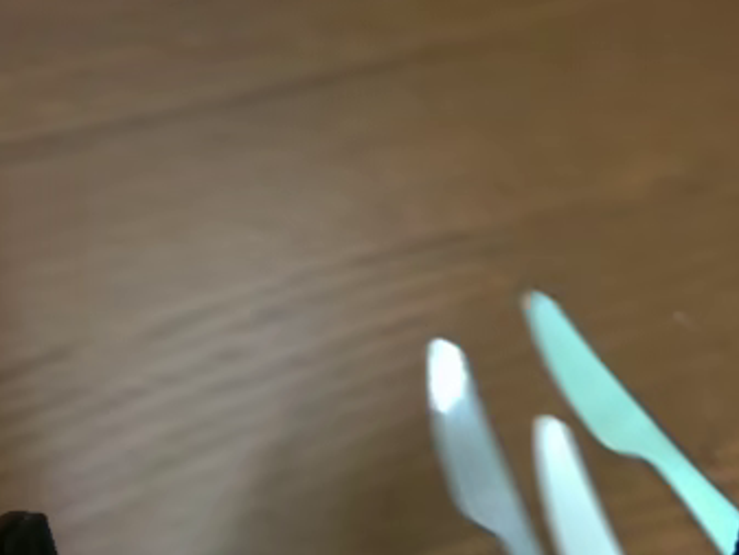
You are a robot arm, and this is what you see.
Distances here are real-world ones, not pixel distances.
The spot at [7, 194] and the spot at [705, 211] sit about 30.2 cm from each other.
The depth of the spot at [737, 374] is 30.6 cm.
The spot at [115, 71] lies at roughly 30.8 cm from the camera.
